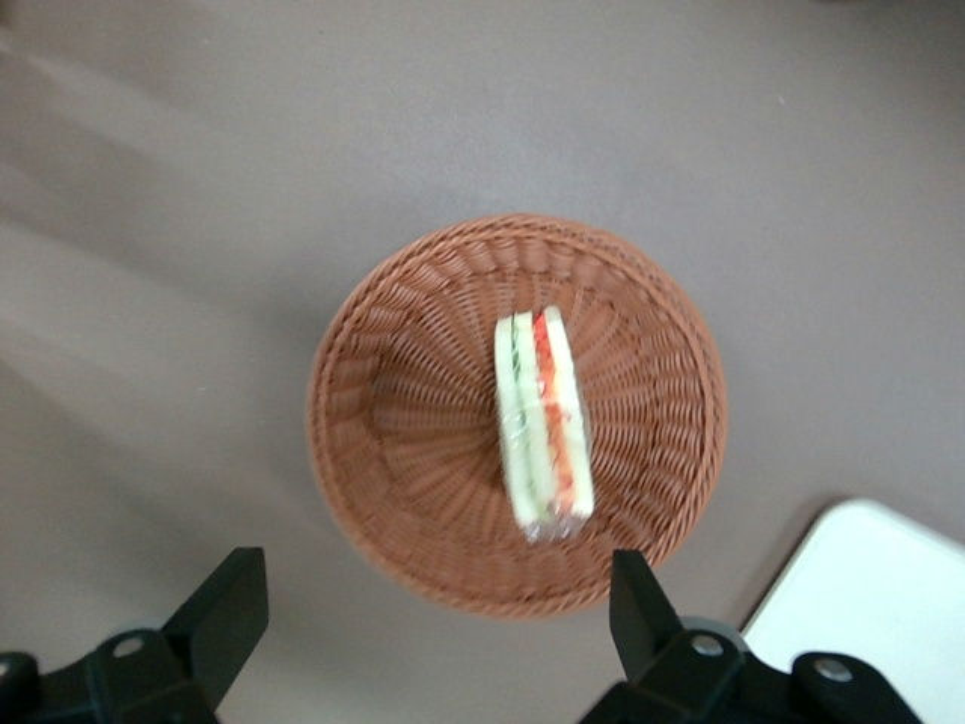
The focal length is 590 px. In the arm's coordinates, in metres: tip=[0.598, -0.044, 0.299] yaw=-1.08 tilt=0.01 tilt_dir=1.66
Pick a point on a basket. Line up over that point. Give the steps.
Basket: at (392, 451)
Where the gripper would land: (473, 380)
Gap right in the picture ≈ -0.064 m
Gap up in the picture ≈ -0.058 m
Picture right, in the arm's axes = (cos(yaw), sin(yaw)) = (cos(-1.08), sin(-1.08)) = (0.471, -0.882)
Picture up, in the arm's axes = (-sin(yaw), cos(yaw)) = (0.882, 0.471)
Move = gap right × picture right + gap up × picture up = -0.064 × (0.471, -0.882) + (-0.058) × (0.882, 0.471) = (-0.081, 0.029) m
Target = tip + move = (0.598, -0.044) + (-0.081, 0.029) = (0.517, -0.015) m
Distance to move = √((-0.081)² + 0.029²) = 0.086 m
Lined up to begin with (within 0.02 m)? 0.086 ≥ 0.02, so no
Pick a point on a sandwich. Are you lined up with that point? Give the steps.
Sandwich: at (545, 424)
Where the gripper would land: (473, 380)
Gap right in the picture ≈ 0.047 m
Gap up in the picture ≈ -0.014 m
Picture right, in the arm's axes = (cos(yaw), sin(yaw)) = (cos(-1.08), sin(-1.08)) = (0.471, -0.882)
Picture up, in the arm's axes = (-sin(yaw), cos(yaw)) = (0.882, 0.471)
Move = gap right × picture right + gap up × picture up = 0.047 × (0.471, -0.882) + (-0.014) × (0.882, 0.471) = (0.010, -0.048) m
Target = tip + move = (0.598, -0.044) + (0.010, -0.048) = (0.608, -0.092) m
Distance to move = √(0.010² + (-0.048)²) = 0.049 m
Lined up (within 0.02 m)? 0.049 ≥ 0.02, so no
